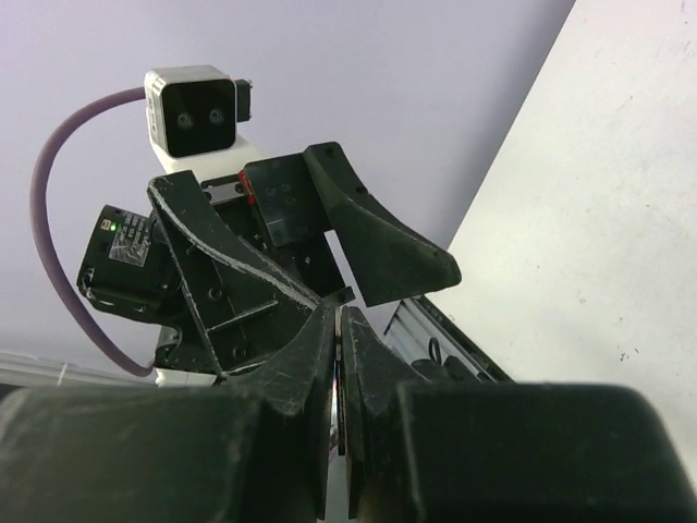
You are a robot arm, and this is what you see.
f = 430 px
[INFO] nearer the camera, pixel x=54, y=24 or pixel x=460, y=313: Pixel x=54, y=24
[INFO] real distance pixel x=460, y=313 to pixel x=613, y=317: 25.2 centimetres
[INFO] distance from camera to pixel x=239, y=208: 24.4 centimetres
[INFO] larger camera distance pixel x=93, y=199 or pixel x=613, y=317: Pixel x=93, y=199
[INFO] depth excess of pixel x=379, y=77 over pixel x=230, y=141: 41.3 centimetres
